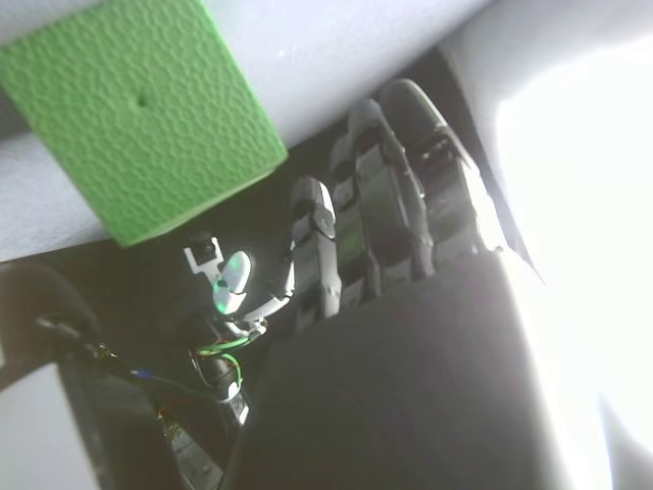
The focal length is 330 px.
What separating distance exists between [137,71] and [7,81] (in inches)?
1.22

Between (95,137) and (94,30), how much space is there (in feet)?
0.093

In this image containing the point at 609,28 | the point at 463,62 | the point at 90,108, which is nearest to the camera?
the point at 90,108

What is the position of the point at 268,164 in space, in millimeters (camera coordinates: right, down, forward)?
(-25, -30, 105)

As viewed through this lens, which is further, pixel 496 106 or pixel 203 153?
pixel 496 106

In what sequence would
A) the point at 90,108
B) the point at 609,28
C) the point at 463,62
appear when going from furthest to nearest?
the point at 463,62
the point at 609,28
the point at 90,108

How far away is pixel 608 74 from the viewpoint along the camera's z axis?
14.32 inches

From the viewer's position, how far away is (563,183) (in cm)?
48.9

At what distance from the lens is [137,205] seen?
96mm

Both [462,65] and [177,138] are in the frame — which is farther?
[462,65]

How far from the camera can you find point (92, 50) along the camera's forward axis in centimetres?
8.8

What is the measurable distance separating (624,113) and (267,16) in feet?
1.413

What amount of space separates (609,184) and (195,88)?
51.7 centimetres

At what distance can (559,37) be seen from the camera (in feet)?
1.206

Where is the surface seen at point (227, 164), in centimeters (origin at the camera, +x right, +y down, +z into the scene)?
(-3.7, -2.9, 10.2)

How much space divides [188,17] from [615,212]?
0.541 metres

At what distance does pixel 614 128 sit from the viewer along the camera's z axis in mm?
399

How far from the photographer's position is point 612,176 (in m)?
0.430

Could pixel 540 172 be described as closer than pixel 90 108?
No

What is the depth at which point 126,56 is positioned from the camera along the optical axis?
3.57 inches

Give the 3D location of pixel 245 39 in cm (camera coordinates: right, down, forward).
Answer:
(-4.8, -10.3, 15.6)

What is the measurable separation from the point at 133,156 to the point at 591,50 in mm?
460

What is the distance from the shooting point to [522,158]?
1.711 ft
